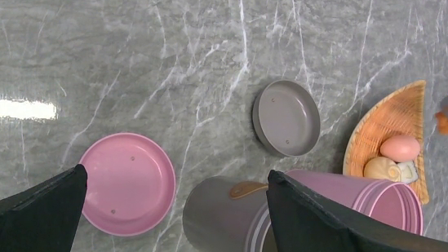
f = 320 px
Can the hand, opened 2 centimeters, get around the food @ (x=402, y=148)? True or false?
False.
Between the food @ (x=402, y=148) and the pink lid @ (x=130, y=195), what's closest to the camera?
The pink lid is nearer.
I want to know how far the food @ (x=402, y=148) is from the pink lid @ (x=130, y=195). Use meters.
That's roughly 0.465 meters.
